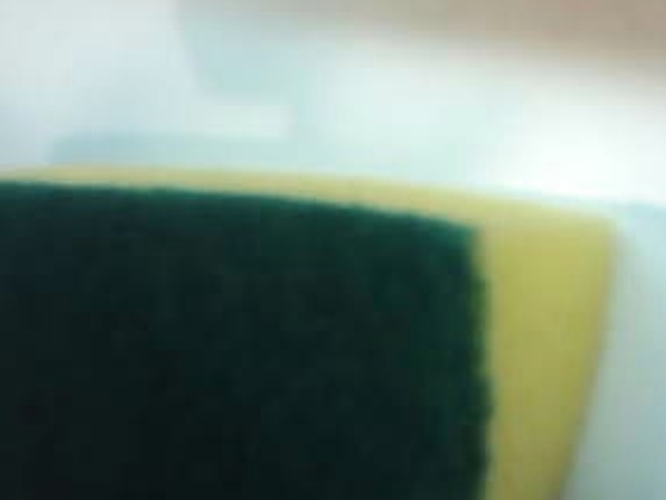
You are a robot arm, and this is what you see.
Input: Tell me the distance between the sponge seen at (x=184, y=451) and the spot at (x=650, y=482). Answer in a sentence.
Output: The distance from the sponge seen at (x=184, y=451) to the spot at (x=650, y=482) is 4.3 centimeters.
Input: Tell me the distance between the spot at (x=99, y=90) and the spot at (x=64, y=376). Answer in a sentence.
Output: The distance from the spot at (x=99, y=90) to the spot at (x=64, y=376) is 4.4 centimeters.
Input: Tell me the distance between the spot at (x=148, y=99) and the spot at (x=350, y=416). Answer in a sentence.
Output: The distance from the spot at (x=148, y=99) to the spot at (x=350, y=416) is 6.0 centimeters.
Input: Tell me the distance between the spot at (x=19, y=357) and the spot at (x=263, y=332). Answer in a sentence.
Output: The distance from the spot at (x=19, y=357) to the spot at (x=263, y=332) is 3.2 centimeters.
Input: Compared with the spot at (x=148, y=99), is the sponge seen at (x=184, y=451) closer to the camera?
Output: yes
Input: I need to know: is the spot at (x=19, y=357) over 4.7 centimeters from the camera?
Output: yes
